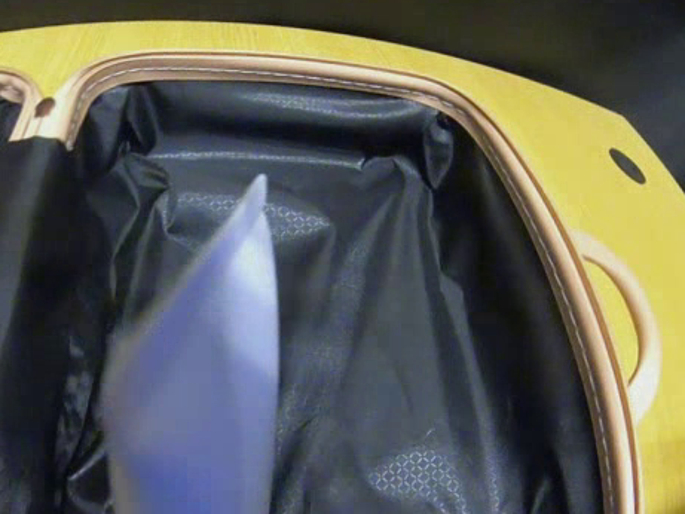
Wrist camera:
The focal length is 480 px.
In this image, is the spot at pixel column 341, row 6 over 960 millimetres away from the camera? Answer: No.
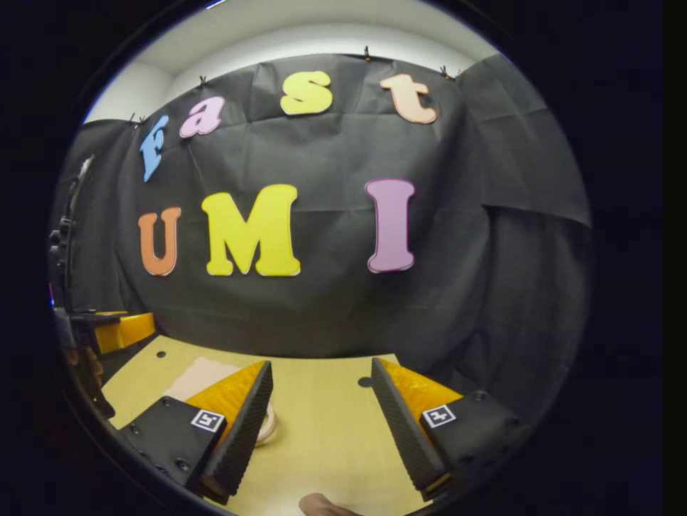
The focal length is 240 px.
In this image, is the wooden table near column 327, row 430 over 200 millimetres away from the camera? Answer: Yes.
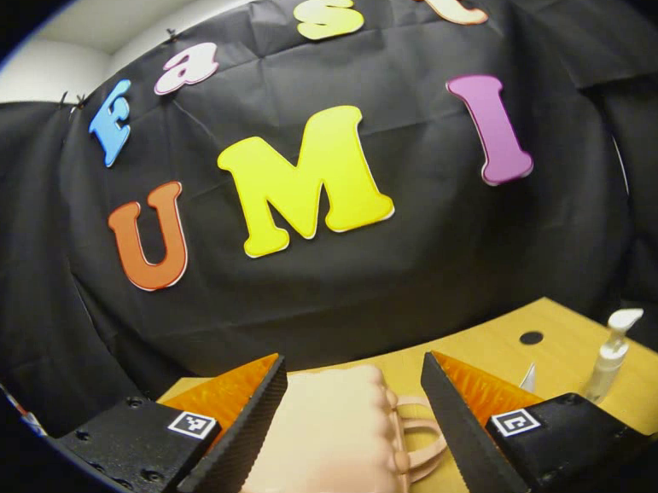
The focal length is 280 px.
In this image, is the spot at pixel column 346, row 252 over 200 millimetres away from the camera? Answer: Yes.
